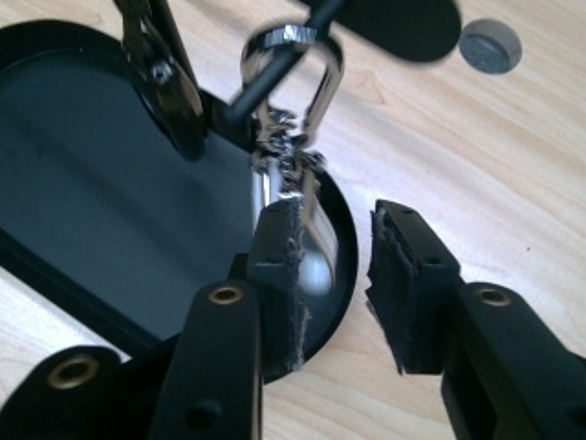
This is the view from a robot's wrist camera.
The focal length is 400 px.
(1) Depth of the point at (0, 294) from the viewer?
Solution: The range from the camera to the point at (0, 294) is 25.5 cm.
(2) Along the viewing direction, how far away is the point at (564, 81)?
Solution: The z-distance from the camera to the point at (564, 81) is 29.7 cm.
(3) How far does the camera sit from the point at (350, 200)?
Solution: From the look of it, the point at (350, 200) is 27.2 cm from the camera.
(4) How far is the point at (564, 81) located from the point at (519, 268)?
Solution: The real-world distance between the point at (564, 81) and the point at (519, 268) is approximately 15.4 cm.
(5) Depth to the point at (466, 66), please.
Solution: Seen from the camera, the point at (466, 66) lies at a depth of 29.9 cm.
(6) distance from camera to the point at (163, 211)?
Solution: The point at (163, 211) is at a depth of 26.7 cm.
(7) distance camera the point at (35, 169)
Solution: The range from the camera to the point at (35, 169) is 27.2 cm.
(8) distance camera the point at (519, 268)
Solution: Looking through the camera, the point at (519, 268) is about 26.3 cm away.
